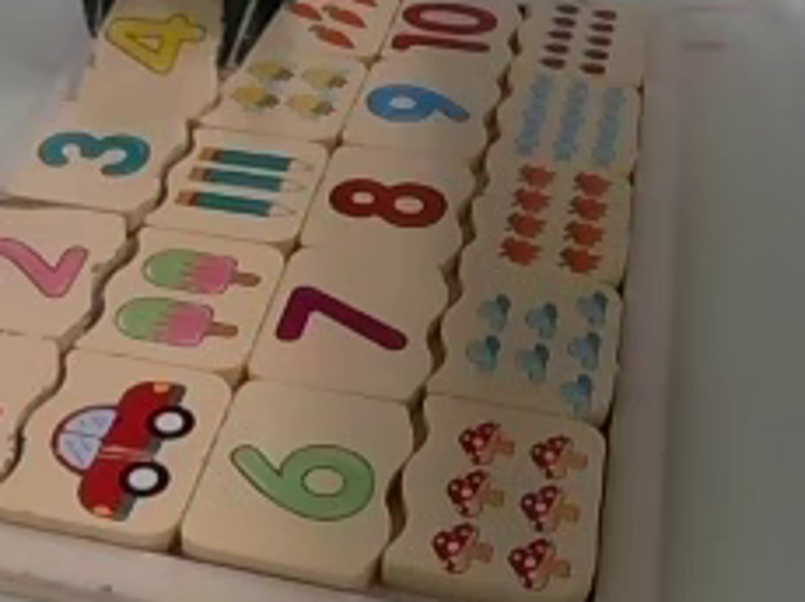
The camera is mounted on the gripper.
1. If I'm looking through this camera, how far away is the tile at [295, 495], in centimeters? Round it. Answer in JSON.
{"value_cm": 20}
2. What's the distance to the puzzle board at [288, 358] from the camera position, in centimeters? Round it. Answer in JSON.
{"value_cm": 22}
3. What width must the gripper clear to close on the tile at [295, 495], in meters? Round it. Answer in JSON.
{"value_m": 0.03}
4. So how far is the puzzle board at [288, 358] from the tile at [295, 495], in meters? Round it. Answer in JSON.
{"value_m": 0.03}
